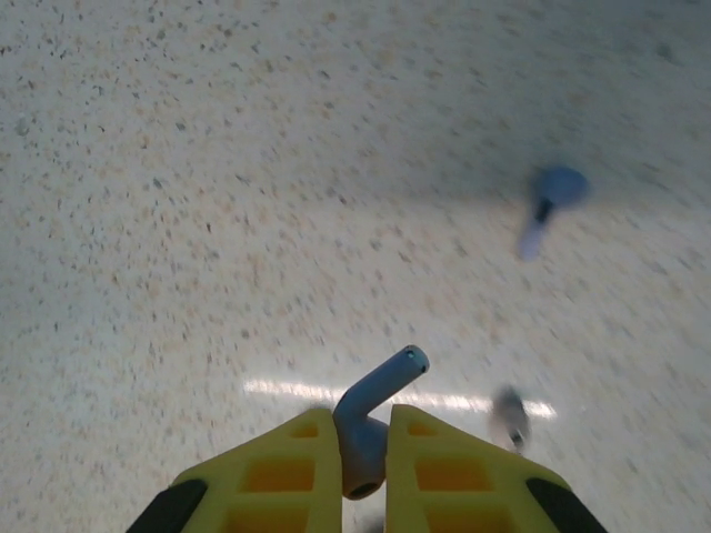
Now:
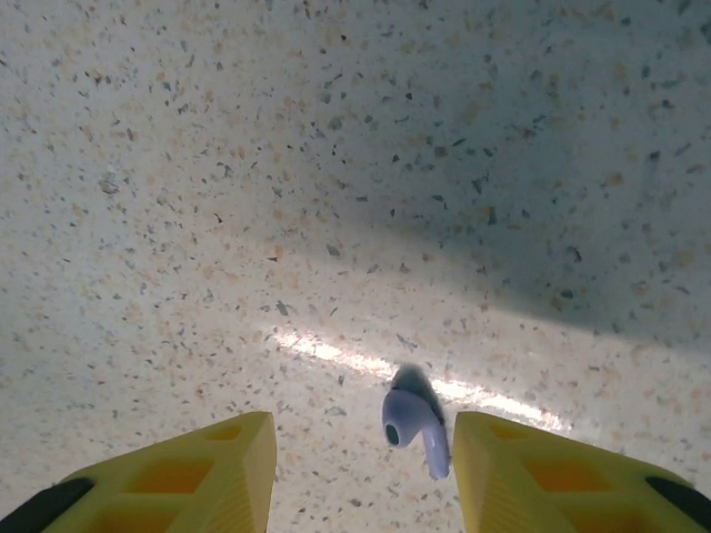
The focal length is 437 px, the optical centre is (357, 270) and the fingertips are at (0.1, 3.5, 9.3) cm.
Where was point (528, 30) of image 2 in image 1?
out of view
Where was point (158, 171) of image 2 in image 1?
[54, 106]
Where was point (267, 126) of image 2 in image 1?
[119, 49]
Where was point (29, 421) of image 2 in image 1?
out of view
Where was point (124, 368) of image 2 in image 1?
[56, 280]
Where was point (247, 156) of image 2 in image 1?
[111, 75]
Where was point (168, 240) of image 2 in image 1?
[70, 158]
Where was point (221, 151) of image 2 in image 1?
[94, 77]
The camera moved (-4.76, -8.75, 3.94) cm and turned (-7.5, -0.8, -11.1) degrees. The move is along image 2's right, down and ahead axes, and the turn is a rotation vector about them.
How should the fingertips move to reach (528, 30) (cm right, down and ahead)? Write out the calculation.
In image 1: out of view, so can't triangulate
Estimated depth: about 9.7 cm
Right of the camera = (x - centre x) * depth / focal length = (528 - 357) * 9.7 / 437 = 3.8 cm
Down from the camera = (y - centre y) * depth / focal length = (30 - 270) * 9.7 / 437 = -5.3 cm
From the fingertips = (right, down, depth) - fingertips = (3.8, -5.3, 9.7) - (0.1, 3.5, 9.3) = (3.7, -8.8, 0.4) cm
Would the fingertips close on that exact spot? no
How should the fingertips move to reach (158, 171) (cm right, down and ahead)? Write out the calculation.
In image 1: (54, 106)
Lens distortion: small
With the camera's turn undone = (54, 106) rotated by (7.5, 0.8, 11.1) degrees = (87, -21)
Parallax in y = -21 - 171 = -192 px
Pixels from centre = -21 - 270 = -291 px
Depth = (focal length * move down - pixels from centre * move ahead) / parallax = (437 * (-8.75) - (-291) * 3.94) / (-192) = (-3823.75 - (-1146.54)) / (-192) = -2677.21 / (-192) = 13.9 cm
Right of the camera = (x - centre x) * depth / focal length = (158 - 357) * 13.9 / 437 = -6.3 cm
Down from the camera = (y - centre y) * depth / focal length = (171 - 270) * 13.9 / 437 = -3.1 cm
From the fingertips = (right, down, depth) - fingertips = (-6.3, -3.1, 13.9) - (0.1, 3.5, 9.3) = (-6.4, -6.6, 4.6) cm
Would the fingertips close on that exact spot? no
